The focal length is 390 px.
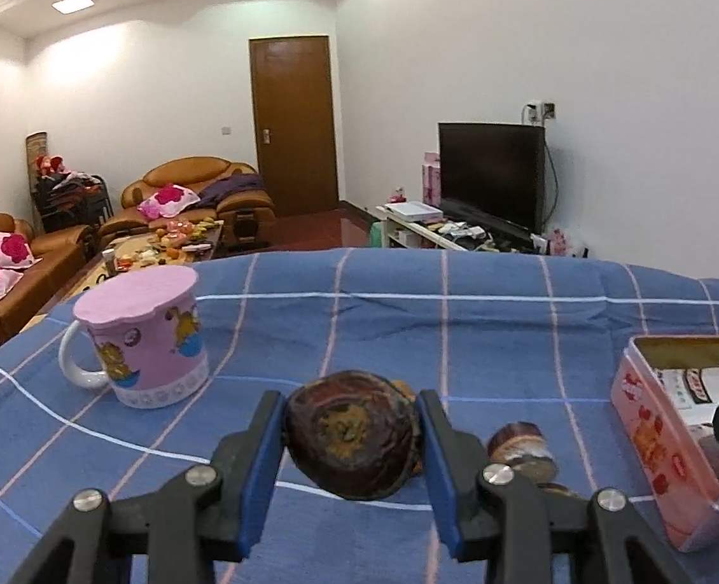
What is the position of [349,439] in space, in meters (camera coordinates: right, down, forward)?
(-0.003, 0.040, 0.101)

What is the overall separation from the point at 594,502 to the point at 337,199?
457.9 centimetres

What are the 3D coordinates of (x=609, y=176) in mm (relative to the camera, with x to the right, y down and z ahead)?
(933, -435, 1191)

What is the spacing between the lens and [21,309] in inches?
62.27

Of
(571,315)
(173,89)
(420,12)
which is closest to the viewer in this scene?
(571,315)

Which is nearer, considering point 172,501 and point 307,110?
point 172,501

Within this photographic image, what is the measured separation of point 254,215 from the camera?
3138 millimetres

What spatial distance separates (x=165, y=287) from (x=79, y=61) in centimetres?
465.2

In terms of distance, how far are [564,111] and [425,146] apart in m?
1.282

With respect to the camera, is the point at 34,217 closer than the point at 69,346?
No

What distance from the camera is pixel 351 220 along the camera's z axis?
405.7cm

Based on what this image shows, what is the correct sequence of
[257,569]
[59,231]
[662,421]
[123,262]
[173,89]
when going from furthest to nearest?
[173,89]
[59,231]
[123,262]
[662,421]
[257,569]

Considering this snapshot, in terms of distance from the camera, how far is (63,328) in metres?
0.305

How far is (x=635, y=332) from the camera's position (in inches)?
10.42

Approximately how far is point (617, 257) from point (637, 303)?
3.958ft

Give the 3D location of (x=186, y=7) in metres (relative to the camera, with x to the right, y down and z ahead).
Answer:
(-1.849, -3.128, 3.108)

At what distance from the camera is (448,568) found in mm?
140

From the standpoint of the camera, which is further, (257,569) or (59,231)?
(59,231)

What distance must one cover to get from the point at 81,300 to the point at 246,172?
3.616m

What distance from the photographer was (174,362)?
0.252 meters

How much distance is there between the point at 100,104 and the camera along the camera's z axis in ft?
10.302

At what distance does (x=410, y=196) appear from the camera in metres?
2.876

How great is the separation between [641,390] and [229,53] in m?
4.503
